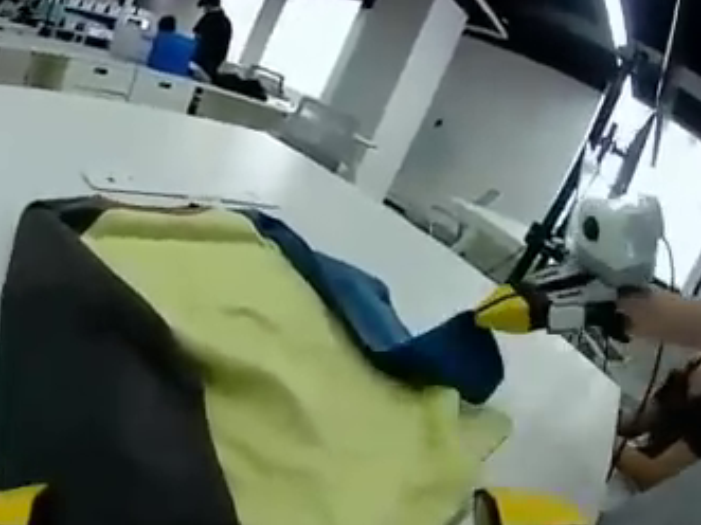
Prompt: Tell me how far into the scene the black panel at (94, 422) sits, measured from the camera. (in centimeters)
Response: 16.7 centimeters from the camera.

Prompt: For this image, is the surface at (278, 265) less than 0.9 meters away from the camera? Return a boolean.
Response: True

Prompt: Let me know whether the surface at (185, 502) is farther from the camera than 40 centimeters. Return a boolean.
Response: False

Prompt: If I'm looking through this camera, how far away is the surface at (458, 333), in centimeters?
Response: Roughly 37.4 centimeters from the viewpoint.

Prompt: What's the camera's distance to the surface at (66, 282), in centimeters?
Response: I'd say 23.5 centimeters.

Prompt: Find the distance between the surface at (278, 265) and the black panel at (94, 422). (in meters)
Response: 0.292 meters

